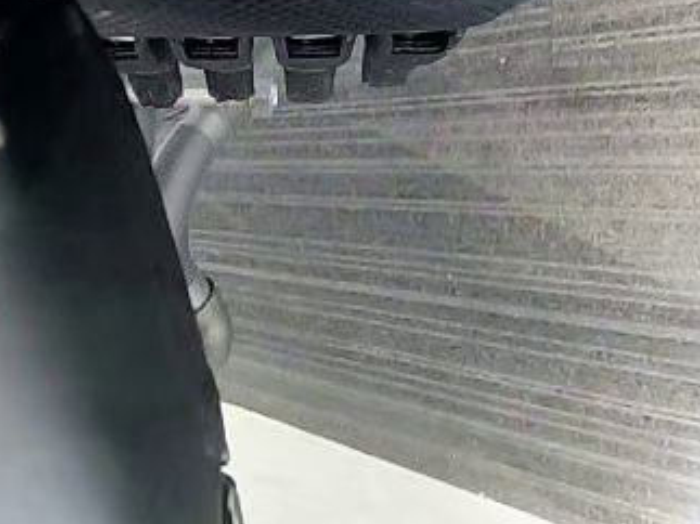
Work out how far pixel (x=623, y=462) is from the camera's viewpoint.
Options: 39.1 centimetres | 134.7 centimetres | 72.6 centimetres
72.6 centimetres

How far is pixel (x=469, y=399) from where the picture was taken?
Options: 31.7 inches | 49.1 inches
31.7 inches

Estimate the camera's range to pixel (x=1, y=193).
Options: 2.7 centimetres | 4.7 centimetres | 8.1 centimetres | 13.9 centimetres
4.7 centimetres

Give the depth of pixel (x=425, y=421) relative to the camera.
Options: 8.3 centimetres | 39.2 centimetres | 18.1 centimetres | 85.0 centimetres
85.0 centimetres

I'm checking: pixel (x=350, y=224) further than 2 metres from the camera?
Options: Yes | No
No

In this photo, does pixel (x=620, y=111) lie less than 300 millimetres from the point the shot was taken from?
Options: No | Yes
No

